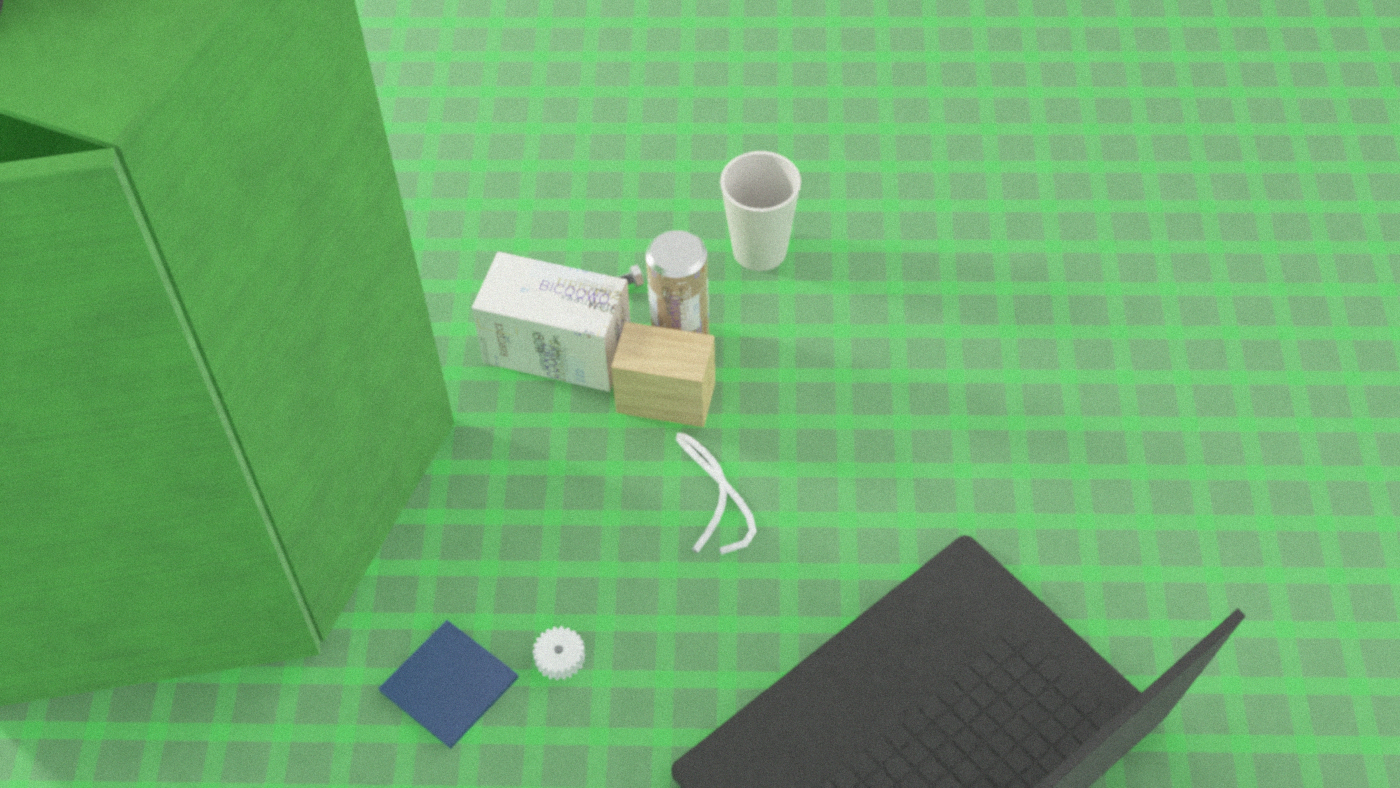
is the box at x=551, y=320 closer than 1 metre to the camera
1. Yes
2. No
2
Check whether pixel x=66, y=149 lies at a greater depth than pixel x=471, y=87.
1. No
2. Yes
1
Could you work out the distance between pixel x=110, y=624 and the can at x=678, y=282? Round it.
0.5 metres
